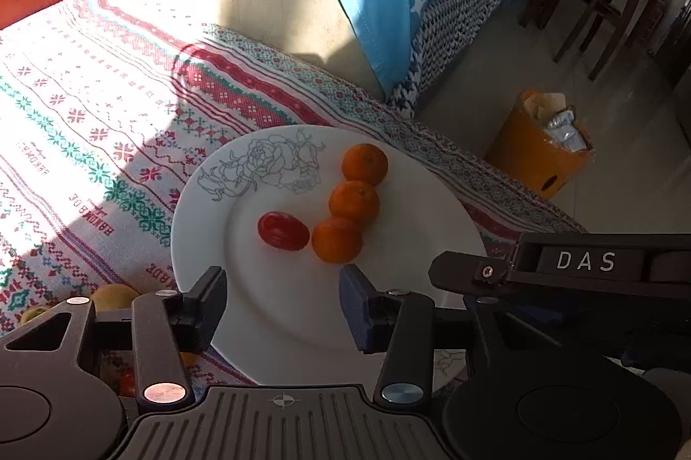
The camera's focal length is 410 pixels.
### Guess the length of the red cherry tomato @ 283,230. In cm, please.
3.2

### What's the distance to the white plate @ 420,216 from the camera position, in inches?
10.8

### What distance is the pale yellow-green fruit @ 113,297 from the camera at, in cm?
17.7

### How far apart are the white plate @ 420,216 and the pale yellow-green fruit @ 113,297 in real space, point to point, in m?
0.204

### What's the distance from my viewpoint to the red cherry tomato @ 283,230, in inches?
9.1

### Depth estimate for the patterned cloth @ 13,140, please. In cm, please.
23.9

